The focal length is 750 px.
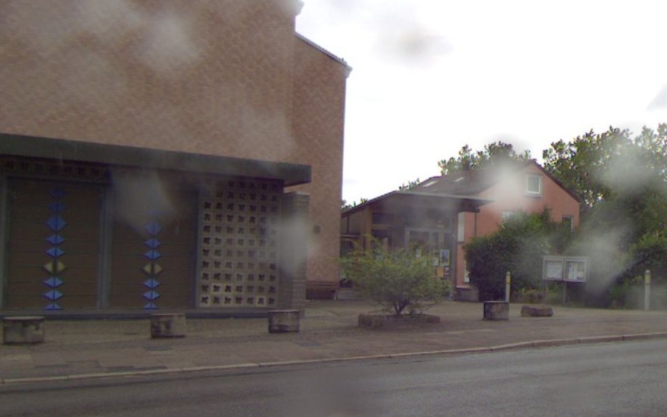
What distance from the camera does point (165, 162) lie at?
759 inches

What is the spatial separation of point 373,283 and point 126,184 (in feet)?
24.6

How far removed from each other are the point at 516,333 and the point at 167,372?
21.5ft

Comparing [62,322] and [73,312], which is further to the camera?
[73,312]

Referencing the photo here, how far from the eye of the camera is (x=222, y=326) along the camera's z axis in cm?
1539

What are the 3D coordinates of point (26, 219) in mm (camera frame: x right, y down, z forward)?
(-7122, 282, 19140)

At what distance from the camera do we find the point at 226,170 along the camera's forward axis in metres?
20.7

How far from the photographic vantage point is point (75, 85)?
23072 millimetres

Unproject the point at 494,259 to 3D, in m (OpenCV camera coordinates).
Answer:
(6.40, 1.94, 29.28)

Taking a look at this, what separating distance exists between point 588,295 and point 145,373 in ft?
56.8

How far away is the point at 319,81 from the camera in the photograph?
1138 inches

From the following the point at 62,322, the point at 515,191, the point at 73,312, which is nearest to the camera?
the point at 62,322

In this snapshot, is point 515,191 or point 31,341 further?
point 515,191

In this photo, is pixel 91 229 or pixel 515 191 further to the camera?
pixel 515 191

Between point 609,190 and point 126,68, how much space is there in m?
33.6

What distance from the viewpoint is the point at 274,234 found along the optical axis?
21375 millimetres

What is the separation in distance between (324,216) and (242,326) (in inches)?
541

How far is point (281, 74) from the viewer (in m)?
25.6

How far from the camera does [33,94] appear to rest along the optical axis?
22.7 meters

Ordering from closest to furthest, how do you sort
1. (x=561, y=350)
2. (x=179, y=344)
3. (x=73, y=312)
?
(x=561, y=350), (x=179, y=344), (x=73, y=312)

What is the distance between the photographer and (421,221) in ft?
100.0

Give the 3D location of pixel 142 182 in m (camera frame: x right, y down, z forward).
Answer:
(-4.76, -0.60, 20.24)

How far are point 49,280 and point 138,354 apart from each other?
8.57 metres
